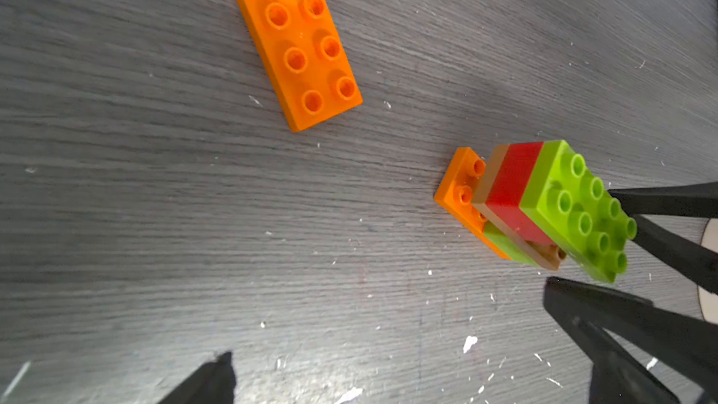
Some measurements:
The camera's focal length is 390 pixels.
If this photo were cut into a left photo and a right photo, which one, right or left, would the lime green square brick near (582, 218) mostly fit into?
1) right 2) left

1) right

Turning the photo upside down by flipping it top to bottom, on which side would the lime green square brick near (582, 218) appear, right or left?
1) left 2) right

2) right

